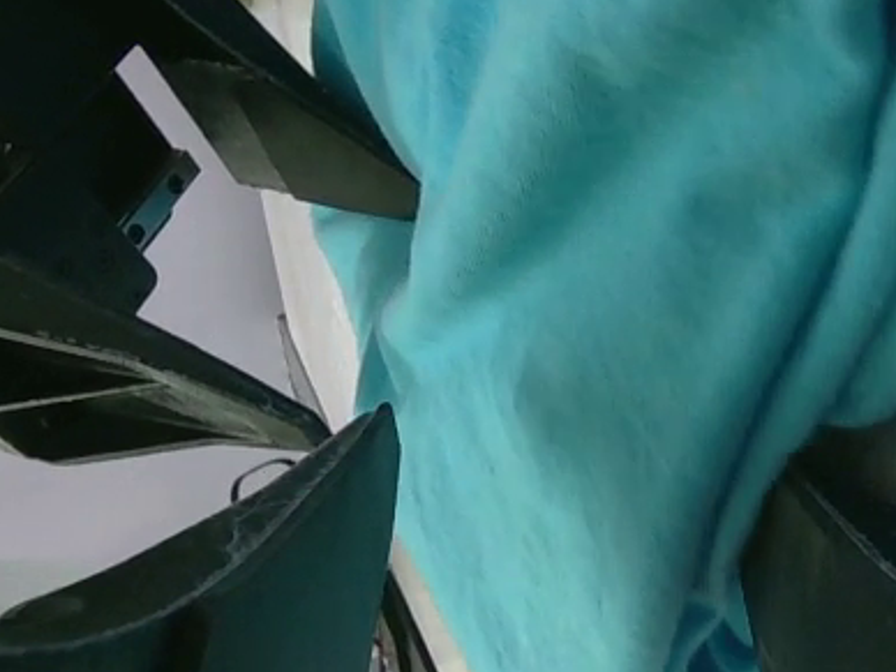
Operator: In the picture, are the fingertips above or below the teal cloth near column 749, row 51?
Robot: below
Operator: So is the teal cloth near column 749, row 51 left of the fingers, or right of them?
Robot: right
